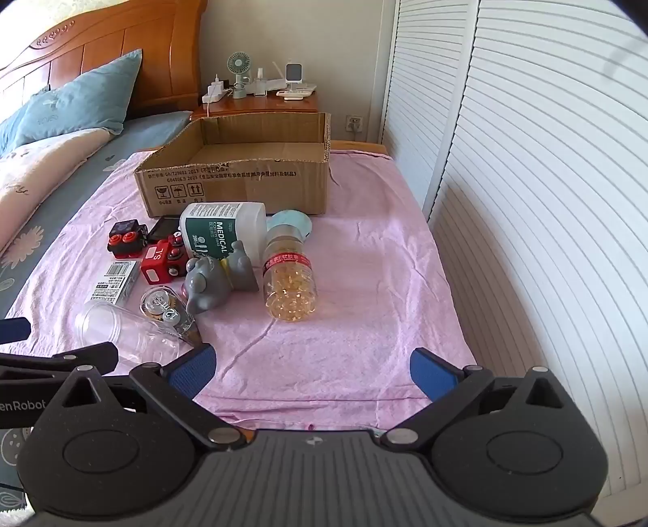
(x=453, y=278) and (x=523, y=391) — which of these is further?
(x=453, y=278)

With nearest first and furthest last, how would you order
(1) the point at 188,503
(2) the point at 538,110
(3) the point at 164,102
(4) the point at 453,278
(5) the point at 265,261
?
(1) the point at 188,503 < (5) the point at 265,261 < (2) the point at 538,110 < (4) the point at 453,278 < (3) the point at 164,102

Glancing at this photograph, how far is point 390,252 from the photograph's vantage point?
1.114ft

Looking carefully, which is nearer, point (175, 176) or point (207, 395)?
point (207, 395)

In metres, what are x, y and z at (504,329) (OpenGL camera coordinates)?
(0.334, -0.090, -0.447)

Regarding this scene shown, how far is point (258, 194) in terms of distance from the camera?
0.352 metres

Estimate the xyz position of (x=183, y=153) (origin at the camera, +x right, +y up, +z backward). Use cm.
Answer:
(-22.5, 21.5, -45.1)

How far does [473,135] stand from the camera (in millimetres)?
515

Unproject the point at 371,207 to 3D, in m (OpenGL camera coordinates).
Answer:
(0.079, 0.098, -0.404)

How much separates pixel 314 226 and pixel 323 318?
0.136 meters

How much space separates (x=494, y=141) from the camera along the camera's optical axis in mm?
446

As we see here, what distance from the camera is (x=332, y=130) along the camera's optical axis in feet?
4.560

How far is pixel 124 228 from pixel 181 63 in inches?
41.78

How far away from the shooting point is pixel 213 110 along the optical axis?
3.132 feet

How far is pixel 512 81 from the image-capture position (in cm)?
35.0

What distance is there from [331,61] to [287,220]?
1227 millimetres

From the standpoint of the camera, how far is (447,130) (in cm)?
62.2

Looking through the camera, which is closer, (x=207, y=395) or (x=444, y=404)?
(x=444, y=404)

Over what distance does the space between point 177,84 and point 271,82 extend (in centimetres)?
41.1

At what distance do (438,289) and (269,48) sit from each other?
52.91 inches

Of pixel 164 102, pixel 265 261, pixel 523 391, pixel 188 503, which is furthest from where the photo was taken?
pixel 164 102

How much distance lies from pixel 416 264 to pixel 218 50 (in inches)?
53.54

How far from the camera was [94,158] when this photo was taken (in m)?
0.753
